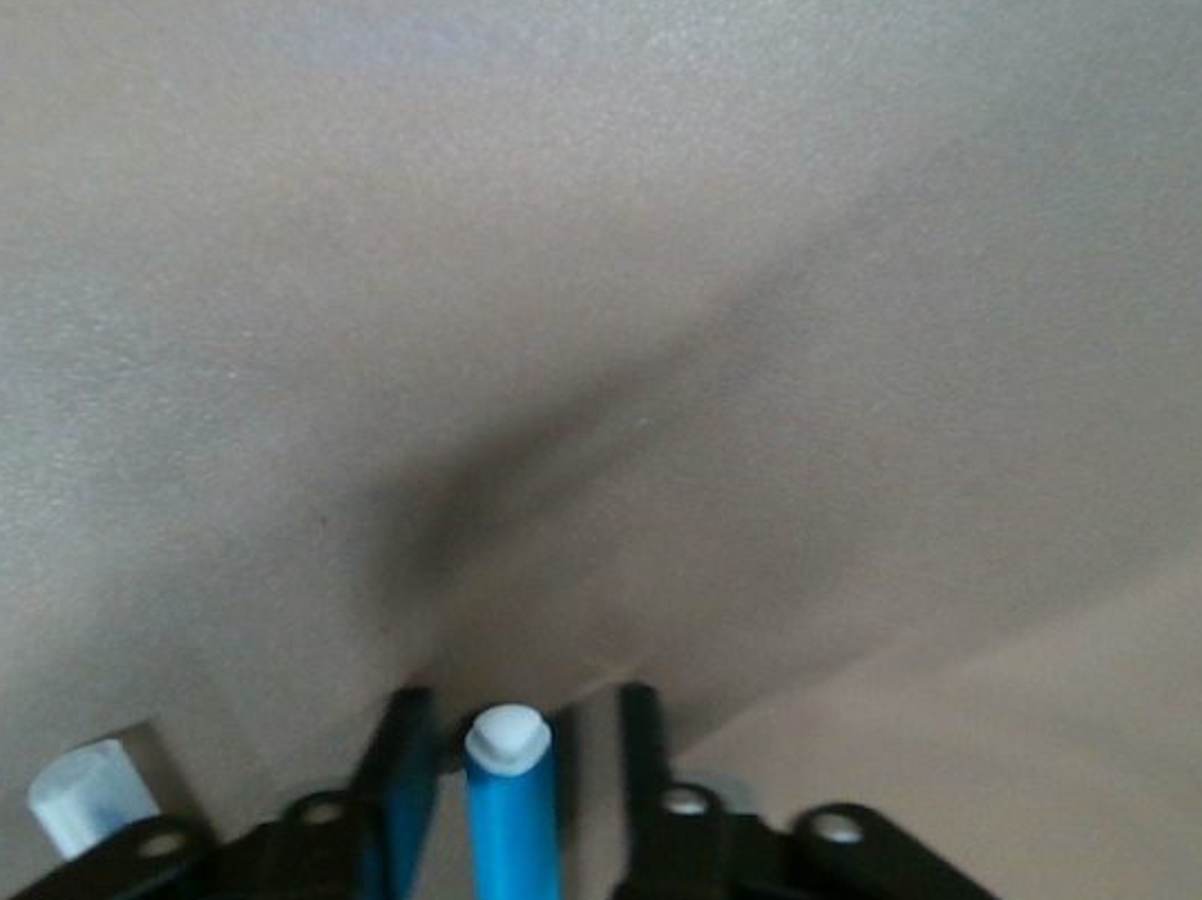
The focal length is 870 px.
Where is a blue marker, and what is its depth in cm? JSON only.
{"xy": [512, 840], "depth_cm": 15.1}
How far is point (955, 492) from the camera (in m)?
0.152
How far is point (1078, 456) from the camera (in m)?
0.151
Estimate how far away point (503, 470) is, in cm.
14.7
